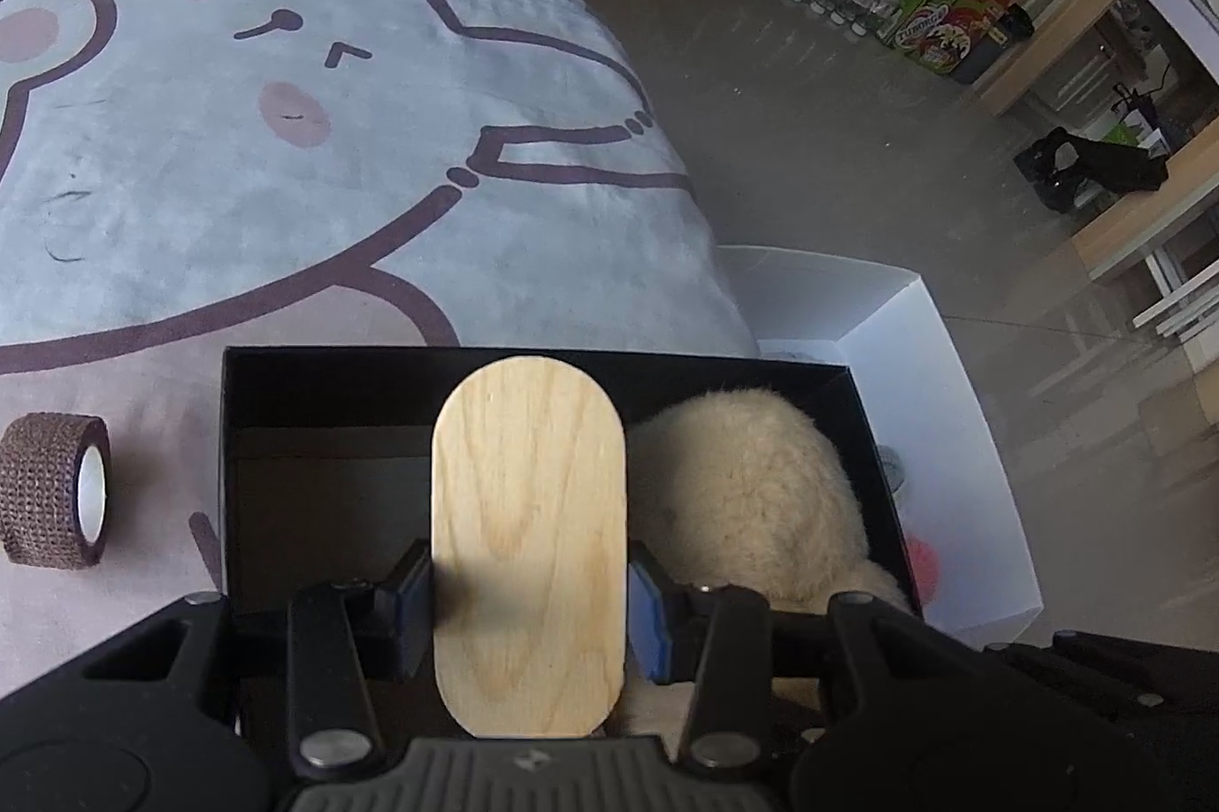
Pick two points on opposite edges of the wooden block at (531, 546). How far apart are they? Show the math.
Actual size ≈ 3.8 cm
Endpoints: (432, 546), (625, 546)
Size in the image = 625 - 432 = 193 px
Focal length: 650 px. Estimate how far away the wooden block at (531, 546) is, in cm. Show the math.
Distance = focal length * actual size / size in the image = 650 * 3.8 / 193 = 12.8 cm
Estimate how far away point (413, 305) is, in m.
0.231
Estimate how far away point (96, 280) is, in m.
0.189
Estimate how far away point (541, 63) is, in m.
0.331
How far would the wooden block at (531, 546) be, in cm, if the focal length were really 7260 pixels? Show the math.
Distance = focal length * actual size / size in the image = 7260 * 3.8 / 193 = 142.9 cm
